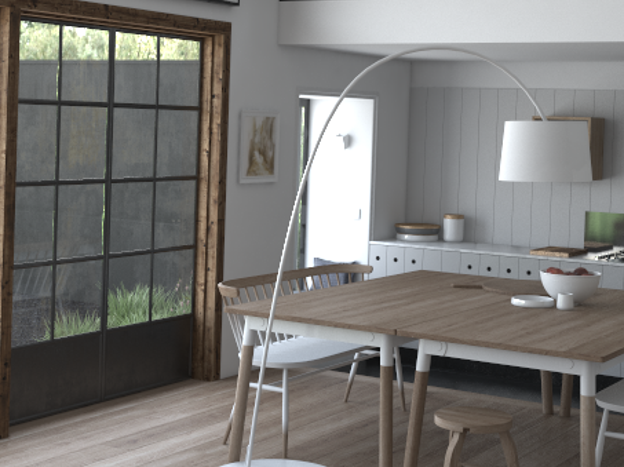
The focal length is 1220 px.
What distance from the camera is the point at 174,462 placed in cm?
592

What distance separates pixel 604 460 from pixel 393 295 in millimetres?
1338

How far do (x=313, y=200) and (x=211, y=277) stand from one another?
204cm

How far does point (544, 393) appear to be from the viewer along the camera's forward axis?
7.08m

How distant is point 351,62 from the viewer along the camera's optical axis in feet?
29.1

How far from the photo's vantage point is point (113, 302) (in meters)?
7.10

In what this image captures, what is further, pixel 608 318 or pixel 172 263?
pixel 172 263

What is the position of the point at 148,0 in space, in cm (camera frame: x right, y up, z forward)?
(-94, 133, 690)

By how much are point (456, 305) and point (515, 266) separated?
2643mm

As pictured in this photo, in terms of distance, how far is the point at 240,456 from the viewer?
604cm

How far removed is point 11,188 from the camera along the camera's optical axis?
6.15 m

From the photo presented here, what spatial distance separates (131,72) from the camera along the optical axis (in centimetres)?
706

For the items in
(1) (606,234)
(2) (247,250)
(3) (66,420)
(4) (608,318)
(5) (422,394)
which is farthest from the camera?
(1) (606,234)

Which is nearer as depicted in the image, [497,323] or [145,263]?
[497,323]

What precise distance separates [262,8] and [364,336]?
308 cm

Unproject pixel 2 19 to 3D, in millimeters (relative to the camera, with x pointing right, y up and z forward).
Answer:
(-1552, 1069, 6062)

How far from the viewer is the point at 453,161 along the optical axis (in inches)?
373

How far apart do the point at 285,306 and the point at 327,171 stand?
12.0 feet

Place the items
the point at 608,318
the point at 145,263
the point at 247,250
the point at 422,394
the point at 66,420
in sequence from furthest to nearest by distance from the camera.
the point at 247,250, the point at 145,263, the point at 66,420, the point at 608,318, the point at 422,394

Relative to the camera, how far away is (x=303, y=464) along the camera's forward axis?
587 centimetres

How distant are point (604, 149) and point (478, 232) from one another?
1188 millimetres

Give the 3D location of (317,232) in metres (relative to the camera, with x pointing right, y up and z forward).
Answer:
(0.05, 0.01, 9.54)

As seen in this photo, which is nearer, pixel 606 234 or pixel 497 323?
pixel 497 323
